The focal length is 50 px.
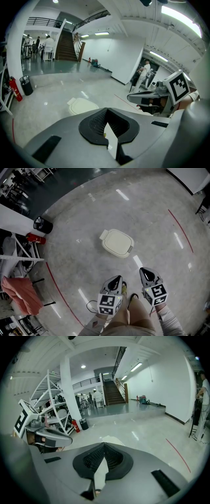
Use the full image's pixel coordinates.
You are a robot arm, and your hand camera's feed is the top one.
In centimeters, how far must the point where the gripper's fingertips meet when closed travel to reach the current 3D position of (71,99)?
49.7

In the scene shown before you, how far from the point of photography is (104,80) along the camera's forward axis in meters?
2.274

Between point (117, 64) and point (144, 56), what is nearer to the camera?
point (117, 64)

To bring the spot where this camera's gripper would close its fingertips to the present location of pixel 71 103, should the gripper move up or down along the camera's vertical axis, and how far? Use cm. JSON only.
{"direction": "down", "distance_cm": 13.3}

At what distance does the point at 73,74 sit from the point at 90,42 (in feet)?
14.011

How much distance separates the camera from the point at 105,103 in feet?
3.514

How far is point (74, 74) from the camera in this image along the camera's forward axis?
1.259m

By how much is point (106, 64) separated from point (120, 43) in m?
1.526

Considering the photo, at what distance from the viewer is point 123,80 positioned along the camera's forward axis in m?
2.713

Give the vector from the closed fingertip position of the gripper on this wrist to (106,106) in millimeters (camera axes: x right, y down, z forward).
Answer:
(-13, 429, 890)

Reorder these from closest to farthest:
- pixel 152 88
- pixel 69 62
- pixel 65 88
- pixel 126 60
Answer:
pixel 65 88
pixel 69 62
pixel 126 60
pixel 152 88

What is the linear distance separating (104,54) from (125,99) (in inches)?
119.71

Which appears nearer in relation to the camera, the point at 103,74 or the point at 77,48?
the point at 103,74

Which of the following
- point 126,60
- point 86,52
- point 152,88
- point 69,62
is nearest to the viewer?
point 69,62

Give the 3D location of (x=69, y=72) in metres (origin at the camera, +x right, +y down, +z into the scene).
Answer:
(-0.994, -0.306, 1.125)

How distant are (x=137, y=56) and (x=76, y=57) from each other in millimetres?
3633

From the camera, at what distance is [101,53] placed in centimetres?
318.7

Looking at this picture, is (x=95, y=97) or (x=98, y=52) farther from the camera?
(x=98, y=52)

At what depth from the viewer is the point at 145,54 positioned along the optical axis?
3.173m

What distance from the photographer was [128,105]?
1.274 meters

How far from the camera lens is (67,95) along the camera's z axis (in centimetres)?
84.3

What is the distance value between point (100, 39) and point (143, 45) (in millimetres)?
3041

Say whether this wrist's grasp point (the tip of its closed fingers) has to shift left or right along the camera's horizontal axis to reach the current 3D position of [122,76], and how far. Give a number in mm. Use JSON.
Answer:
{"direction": "right", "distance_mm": 921}

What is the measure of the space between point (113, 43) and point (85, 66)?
2.223 m

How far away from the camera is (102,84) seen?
1.840 metres

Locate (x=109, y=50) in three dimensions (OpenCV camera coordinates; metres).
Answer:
(0.215, -2.128, 2.835)

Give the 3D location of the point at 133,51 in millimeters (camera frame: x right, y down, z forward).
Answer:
(1413, -1706, 2143)
